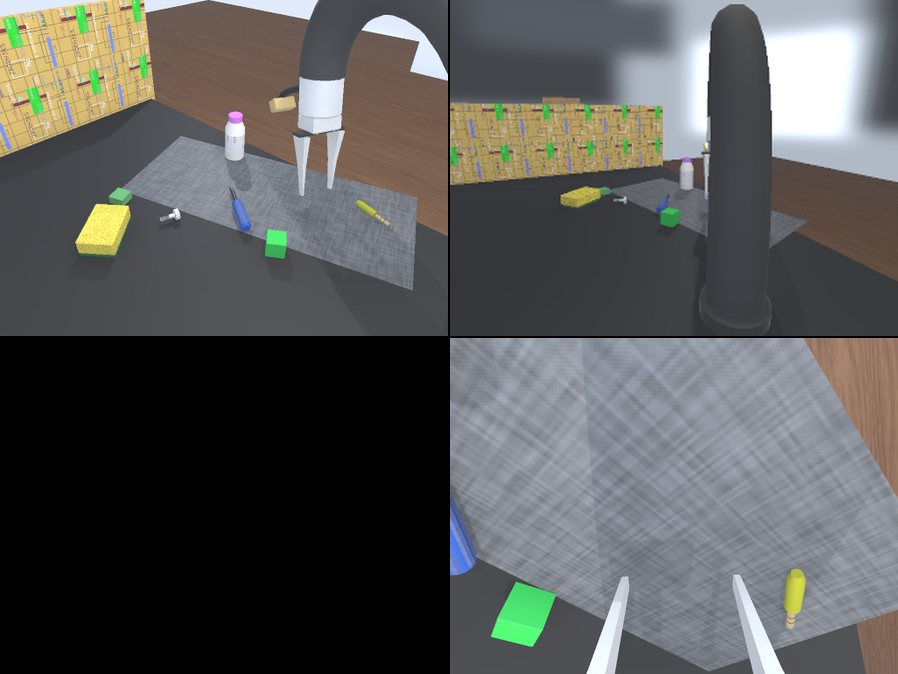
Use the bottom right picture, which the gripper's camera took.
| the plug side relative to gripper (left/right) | Right. |
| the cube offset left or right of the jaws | Left: 11.3 cm. |
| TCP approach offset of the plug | 2.9 cm. |
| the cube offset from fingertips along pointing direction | 2.7 cm. |
